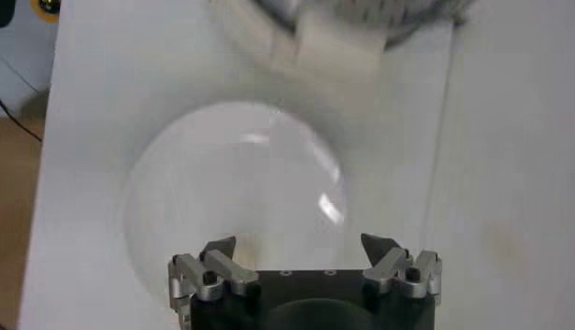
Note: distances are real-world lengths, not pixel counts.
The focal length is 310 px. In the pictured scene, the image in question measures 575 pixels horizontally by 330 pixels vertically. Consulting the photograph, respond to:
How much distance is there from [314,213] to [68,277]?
1.108 feet

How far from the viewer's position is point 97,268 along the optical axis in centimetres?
39.0

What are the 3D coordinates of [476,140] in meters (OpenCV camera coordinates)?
(0.300, -0.038, 0.488)

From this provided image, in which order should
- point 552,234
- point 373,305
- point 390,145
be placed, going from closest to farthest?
point 373,305 → point 552,234 → point 390,145

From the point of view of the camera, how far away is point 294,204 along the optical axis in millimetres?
466

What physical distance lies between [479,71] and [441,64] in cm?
6.5

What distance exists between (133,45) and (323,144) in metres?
0.29

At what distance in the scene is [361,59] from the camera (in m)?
0.28

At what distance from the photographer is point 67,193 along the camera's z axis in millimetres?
376

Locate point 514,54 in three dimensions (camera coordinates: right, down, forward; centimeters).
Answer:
(33.6, -16.3, 45.5)

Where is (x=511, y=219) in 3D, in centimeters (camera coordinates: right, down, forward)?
(31.0, 7.5, 42.1)

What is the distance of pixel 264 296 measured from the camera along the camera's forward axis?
14.4cm

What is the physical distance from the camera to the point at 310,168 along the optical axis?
1.518 feet

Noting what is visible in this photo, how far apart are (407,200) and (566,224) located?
0.708ft

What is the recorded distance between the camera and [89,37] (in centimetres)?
37.8

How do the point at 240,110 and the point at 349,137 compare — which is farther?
the point at 349,137

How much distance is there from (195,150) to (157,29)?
16.5cm

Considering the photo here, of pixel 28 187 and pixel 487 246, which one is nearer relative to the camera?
pixel 487 246

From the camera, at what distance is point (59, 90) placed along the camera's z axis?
370 mm

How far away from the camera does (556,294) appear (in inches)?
14.23

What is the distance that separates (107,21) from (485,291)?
630 millimetres

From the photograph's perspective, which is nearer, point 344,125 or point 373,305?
point 373,305

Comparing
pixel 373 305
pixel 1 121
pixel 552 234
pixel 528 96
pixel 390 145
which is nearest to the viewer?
pixel 373 305
